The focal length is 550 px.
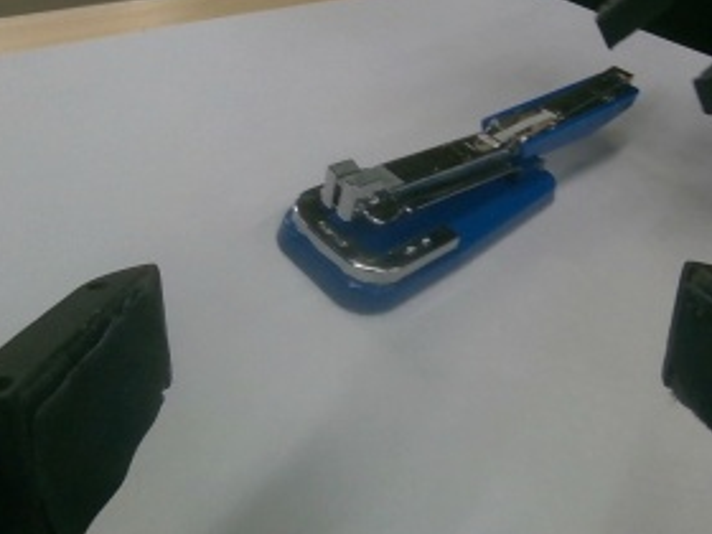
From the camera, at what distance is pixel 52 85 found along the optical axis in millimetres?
272

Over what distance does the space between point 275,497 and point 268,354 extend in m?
0.046

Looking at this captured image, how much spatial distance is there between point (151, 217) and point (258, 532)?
0.128 meters

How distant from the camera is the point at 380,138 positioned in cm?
28.5

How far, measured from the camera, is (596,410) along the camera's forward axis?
0.595 ft

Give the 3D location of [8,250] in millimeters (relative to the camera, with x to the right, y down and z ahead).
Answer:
(-121, -6, 192)

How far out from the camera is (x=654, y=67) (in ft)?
1.443

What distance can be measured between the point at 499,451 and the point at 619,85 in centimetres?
21.9

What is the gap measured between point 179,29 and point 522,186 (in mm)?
236

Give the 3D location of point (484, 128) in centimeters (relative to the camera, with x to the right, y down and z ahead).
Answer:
(5.8, -6.3, 24.9)

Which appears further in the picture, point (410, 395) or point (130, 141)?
point (130, 141)

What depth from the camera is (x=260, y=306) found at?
192 millimetres

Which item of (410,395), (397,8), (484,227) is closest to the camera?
(410,395)

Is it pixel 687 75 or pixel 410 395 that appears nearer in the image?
pixel 410 395

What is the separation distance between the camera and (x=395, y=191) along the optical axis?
20.0cm

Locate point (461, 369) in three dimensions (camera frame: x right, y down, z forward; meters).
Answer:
(0.035, 0.034, 0.185)

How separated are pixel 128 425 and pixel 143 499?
7.3 centimetres

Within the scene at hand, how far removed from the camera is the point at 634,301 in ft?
0.735

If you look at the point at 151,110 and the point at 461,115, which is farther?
the point at 461,115

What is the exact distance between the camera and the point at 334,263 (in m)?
0.197

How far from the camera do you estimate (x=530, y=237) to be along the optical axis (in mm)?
244

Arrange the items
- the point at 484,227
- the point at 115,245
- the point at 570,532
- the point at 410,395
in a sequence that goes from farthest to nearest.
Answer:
the point at 484,227, the point at 115,245, the point at 410,395, the point at 570,532

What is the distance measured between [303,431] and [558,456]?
0.252ft
